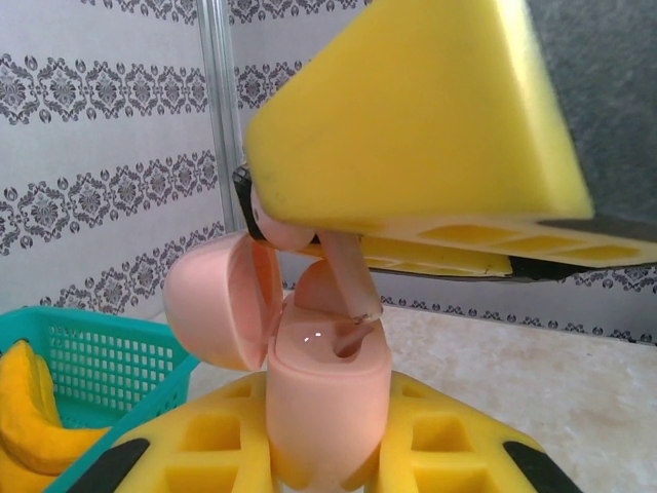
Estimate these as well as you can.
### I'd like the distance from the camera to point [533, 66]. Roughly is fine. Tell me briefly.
Estimated at 0.04m.

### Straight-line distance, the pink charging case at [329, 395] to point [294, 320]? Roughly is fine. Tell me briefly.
0.02m

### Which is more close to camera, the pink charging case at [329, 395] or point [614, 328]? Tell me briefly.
The pink charging case at [329, 395] is the nearer one.

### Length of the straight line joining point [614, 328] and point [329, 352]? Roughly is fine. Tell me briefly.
0.68m

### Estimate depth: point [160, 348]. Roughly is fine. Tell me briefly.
Looks like 0.40m.

